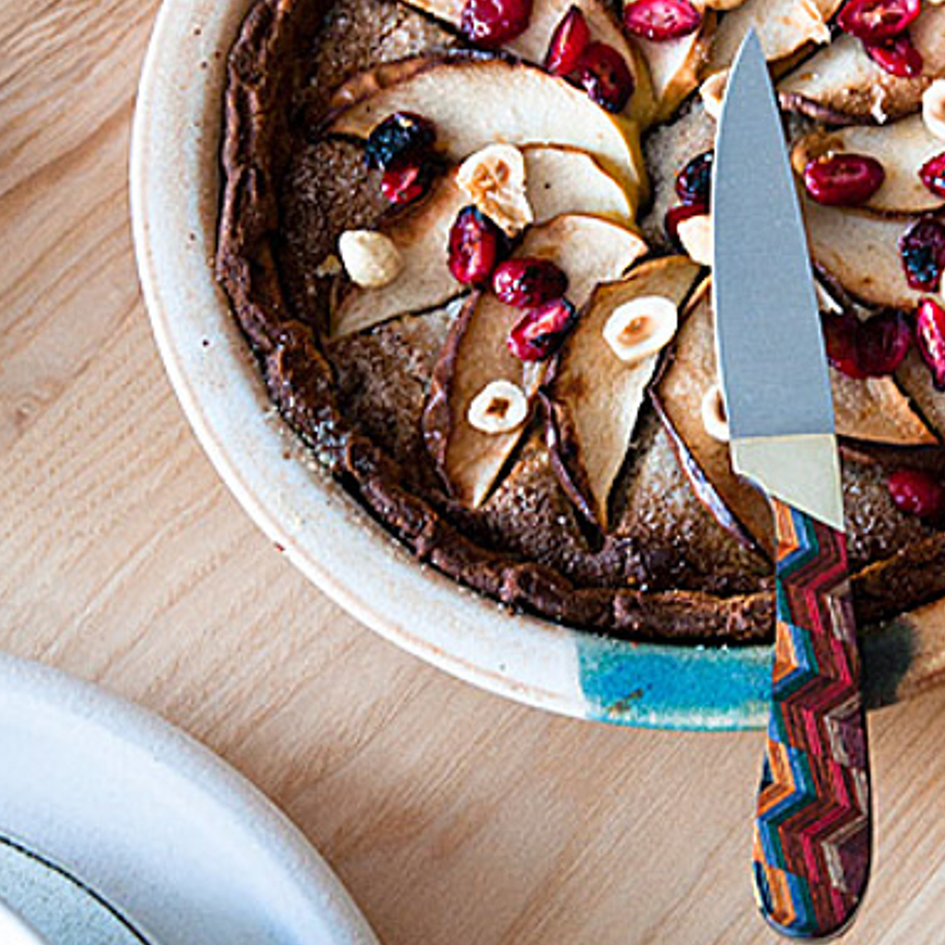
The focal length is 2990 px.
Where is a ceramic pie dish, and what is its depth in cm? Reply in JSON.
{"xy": [621, 658], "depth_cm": 68.9}
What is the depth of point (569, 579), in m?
0.702
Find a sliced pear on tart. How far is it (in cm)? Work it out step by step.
Position in the image: (489, 110)
Edge pixels: (343, 85), (638, 137)
Size in the image = √((638 - 343)² + (137 - 85)²) = 300 px
Real size ≈ 7.2 cm
Distance = focal length · real size / size in the image = 2990 · 7.2 / 300 = 71.8 cm
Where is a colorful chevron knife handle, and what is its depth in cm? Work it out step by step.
Position in the image: (812, 740)
Edge pixels: (812, 933), (817, 522)
Size in the image = √((817 - 812)² + (933 - 522)²) = 411 px
Real size ≈ 9.1 cm
Distance = focal length · real size / size in the image = 2990 · 9.1 / 411 = 66.2 cm
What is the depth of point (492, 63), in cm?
72.0
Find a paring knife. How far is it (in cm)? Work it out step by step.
Position in the image: (802, 517)
Edge pixels: (750, 33), (832, 933)
Size in the image = √((832 - 750)² + (933 - 33)²) = 904 px
Real size ≈ 20.3 cm
Distance = focal length · real size / size in the image = 2990 · 20.3 / 904 = 67.1 cm
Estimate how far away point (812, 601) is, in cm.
66.7
